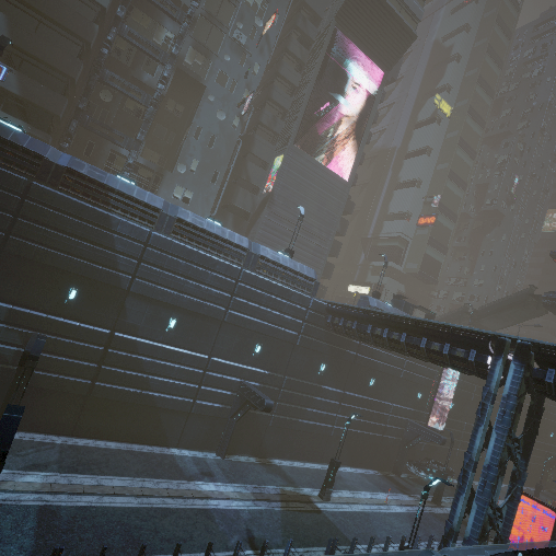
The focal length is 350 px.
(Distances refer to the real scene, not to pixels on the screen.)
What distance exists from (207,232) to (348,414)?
18370 mm

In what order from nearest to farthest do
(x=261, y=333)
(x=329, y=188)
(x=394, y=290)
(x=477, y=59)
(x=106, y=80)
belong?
1. (x=261, y=333)
2. (x=106, y=80)
3. (x=329, y=188)
4. (x=394, y=290)
5. (x=477, y=59)

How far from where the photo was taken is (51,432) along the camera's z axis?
18.0 metres

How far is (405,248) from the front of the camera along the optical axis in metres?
59.5

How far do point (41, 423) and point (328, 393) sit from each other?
18727 millimetres

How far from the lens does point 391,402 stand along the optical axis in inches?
1235

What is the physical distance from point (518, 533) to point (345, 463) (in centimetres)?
1413

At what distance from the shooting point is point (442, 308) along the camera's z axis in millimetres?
69949

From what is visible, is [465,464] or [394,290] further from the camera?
[394,290]

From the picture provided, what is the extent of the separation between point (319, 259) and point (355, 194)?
3871cm

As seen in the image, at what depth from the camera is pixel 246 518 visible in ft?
54.6

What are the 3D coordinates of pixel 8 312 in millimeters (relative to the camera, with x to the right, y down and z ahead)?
(-12969, 1682, 16667)

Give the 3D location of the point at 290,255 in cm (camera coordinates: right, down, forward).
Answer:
(99, -173, 2779)

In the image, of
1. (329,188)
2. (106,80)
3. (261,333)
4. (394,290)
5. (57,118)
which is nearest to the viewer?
(261,333)

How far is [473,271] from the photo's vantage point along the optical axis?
72.3m

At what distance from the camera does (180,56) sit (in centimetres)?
3214

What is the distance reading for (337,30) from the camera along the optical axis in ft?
191

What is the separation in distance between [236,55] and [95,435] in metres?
34.9

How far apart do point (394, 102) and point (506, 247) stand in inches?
1423

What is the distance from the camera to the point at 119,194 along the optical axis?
63.6ft

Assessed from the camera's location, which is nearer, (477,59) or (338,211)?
(338,211)

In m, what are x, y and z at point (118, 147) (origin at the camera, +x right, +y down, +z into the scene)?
(-13.60, -11.11, 30.03)

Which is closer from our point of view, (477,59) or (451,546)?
(451,546)
